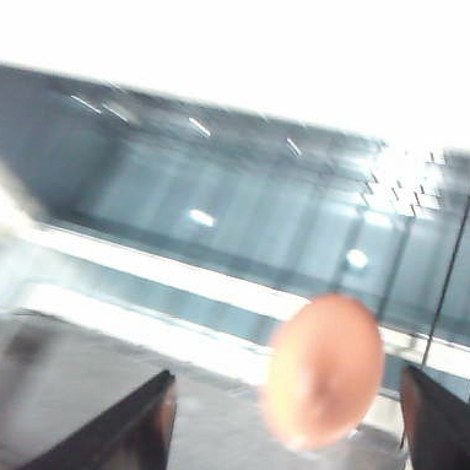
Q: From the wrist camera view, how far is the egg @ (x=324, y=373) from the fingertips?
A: 0.094 m
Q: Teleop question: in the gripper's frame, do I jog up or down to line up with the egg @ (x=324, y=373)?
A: down
